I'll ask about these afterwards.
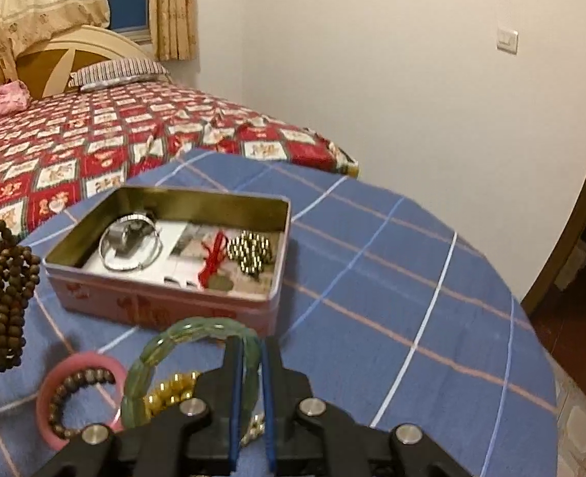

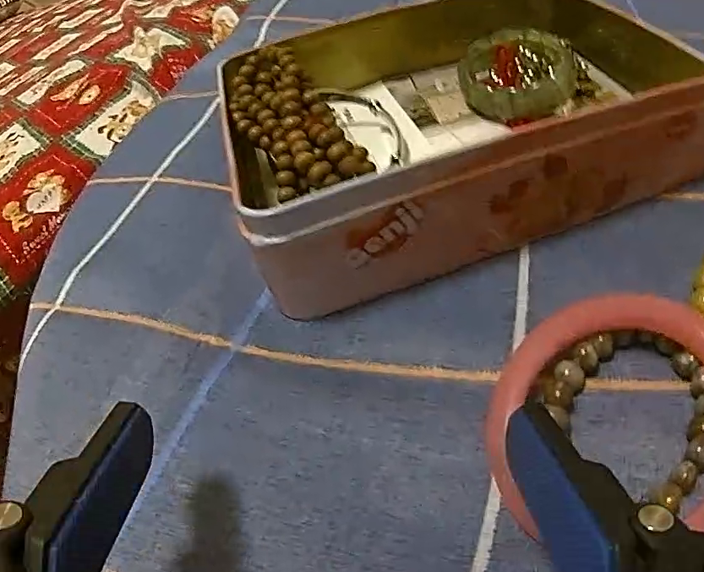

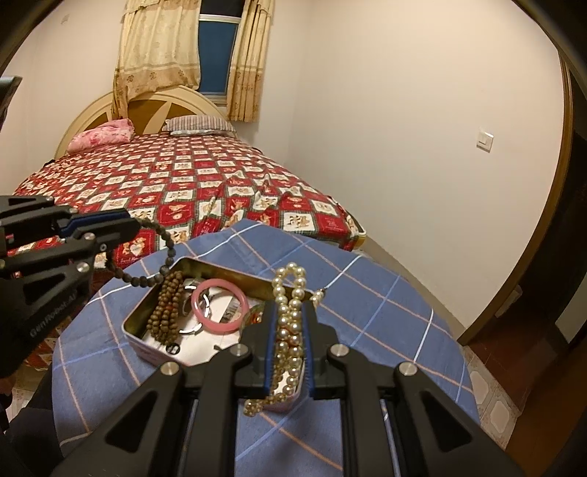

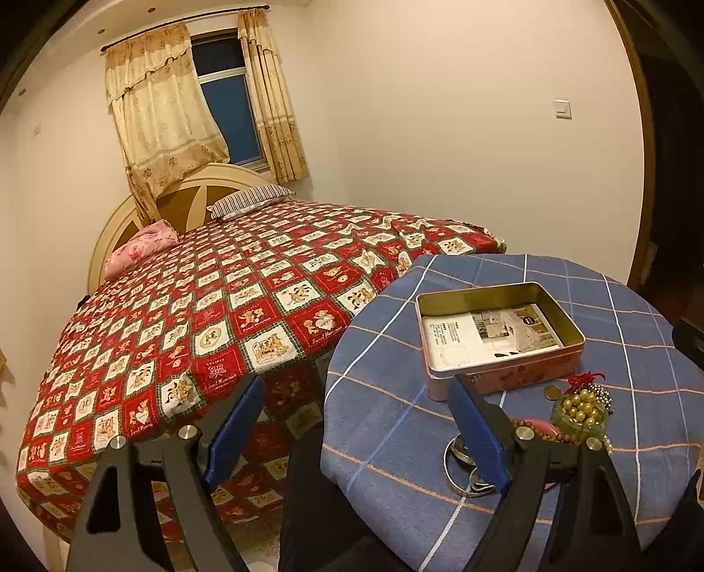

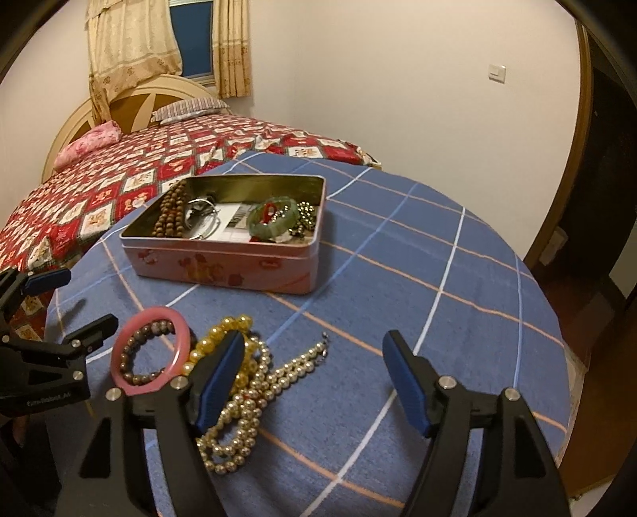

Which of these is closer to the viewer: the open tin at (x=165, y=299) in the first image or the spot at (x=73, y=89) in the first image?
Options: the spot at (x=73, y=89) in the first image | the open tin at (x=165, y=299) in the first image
the open tin at (x=165, y=299) in the first image
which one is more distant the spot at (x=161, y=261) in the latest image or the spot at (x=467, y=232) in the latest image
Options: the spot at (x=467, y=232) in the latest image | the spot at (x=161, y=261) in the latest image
the spot at (x=467, y=232) in the latest image
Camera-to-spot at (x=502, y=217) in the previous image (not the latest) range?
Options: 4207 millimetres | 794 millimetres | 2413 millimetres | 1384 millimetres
1384 millimetres
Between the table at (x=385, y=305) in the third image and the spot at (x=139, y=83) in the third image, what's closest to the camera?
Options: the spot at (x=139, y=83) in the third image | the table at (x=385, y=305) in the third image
the table at (x=385, y=305) in the third image
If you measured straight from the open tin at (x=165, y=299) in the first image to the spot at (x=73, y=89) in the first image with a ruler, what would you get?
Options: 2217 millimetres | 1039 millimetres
2217 millimetres
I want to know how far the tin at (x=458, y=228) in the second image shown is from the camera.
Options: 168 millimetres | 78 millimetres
168 millimetres
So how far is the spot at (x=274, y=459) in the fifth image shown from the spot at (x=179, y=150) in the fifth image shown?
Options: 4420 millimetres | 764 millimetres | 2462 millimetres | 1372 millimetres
764 millimetres
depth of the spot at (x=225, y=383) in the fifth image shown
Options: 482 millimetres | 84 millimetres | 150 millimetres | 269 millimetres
84 millimetres
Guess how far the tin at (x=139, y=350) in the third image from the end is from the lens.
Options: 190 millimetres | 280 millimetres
190 millimetres
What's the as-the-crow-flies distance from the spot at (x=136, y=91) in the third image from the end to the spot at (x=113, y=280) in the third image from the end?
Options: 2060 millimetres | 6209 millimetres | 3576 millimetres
2060 millimetres
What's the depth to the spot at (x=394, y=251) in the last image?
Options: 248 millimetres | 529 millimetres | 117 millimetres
248 millimetres
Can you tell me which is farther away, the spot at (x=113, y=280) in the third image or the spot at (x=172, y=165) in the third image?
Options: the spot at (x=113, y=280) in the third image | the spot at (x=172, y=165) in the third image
the spot at (x=172, y=165) in the third image
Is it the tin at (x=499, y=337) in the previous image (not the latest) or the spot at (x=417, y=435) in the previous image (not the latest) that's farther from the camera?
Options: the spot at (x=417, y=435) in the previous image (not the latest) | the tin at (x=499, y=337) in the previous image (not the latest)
the tin at (x=499, y=337) in the previous image (not the latest)
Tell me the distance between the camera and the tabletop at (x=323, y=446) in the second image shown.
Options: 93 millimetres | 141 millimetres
141 millimetres
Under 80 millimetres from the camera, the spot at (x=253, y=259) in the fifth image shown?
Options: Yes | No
No
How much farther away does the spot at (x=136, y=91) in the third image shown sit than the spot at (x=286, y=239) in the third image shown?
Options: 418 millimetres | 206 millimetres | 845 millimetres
845 millimetres
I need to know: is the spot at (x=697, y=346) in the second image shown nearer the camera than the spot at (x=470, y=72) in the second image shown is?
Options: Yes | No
Yes
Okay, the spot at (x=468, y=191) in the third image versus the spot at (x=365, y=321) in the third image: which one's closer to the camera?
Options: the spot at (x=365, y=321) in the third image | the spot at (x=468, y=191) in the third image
the spot at (x=365, y=321) in the third image
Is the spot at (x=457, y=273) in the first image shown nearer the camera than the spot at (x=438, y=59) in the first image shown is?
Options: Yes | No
Yes
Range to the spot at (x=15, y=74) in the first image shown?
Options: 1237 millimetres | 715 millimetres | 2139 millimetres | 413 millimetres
1237 millimetres
